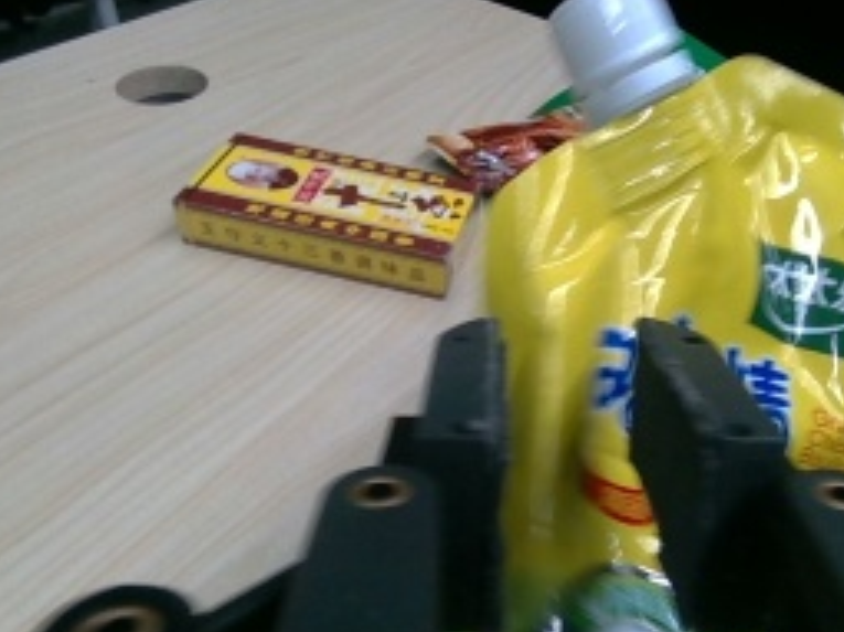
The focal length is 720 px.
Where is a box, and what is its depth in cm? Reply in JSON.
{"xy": [302, 206], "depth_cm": 30.9}
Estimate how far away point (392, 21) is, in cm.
50.3
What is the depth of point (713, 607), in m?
0.080
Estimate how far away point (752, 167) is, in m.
0.155
